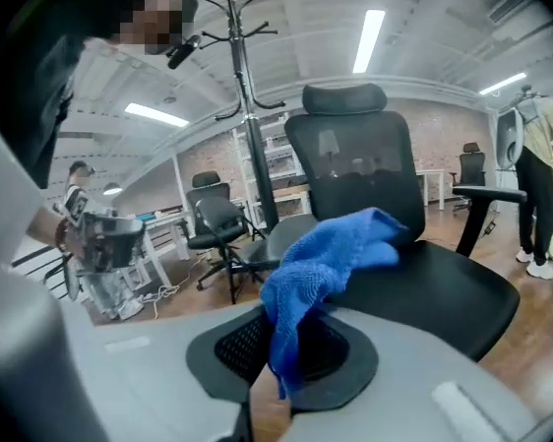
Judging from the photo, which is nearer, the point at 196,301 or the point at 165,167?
the point at 196,301

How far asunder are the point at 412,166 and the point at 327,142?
35.4 cm

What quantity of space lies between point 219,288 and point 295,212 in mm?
1942

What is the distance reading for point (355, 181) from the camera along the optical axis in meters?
0.471

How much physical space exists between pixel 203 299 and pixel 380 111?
5.472 feet

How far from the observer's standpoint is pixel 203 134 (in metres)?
2.769

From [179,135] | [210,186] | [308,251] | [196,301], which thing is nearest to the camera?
[308,251]

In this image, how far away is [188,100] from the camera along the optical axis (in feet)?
6.455

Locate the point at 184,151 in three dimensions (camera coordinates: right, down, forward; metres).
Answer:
(-2.075, -1.568, 2.935)

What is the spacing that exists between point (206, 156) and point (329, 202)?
320.1cm

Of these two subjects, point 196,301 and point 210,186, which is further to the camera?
point 210,186

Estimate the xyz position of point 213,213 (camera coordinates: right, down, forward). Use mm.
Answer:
(-354, -45, 805)

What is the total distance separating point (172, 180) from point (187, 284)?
2730 mm

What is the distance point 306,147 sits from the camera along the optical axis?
1.648 ft

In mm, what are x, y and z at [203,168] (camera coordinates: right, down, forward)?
(-1561, -1108, 2945)

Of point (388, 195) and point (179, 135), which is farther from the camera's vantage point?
point (179, 135)

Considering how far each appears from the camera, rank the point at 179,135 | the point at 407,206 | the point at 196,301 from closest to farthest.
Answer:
the point at 407,206
the point at 196,301
the point at 179,135

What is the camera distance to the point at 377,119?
0.451 metres

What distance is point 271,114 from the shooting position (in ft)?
8.180

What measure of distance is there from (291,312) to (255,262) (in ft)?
2.193

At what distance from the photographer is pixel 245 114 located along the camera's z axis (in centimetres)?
40.1

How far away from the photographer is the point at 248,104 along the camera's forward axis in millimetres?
399

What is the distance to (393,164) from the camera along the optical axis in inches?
17.49
